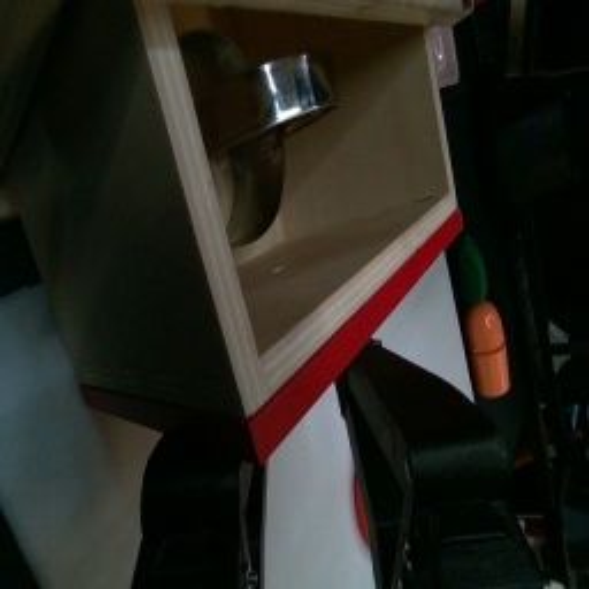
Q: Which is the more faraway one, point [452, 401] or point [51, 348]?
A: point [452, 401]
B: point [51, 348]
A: B
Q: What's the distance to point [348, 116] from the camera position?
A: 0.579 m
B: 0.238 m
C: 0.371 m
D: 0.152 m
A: D
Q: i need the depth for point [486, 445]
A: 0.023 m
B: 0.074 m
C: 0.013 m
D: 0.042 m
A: B
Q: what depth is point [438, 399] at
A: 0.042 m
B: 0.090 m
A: B
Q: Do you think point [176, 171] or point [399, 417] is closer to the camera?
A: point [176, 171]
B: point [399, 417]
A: A
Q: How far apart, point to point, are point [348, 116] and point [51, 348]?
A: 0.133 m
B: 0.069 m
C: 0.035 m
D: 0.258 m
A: A
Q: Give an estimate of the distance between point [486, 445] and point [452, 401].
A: 0.015 m
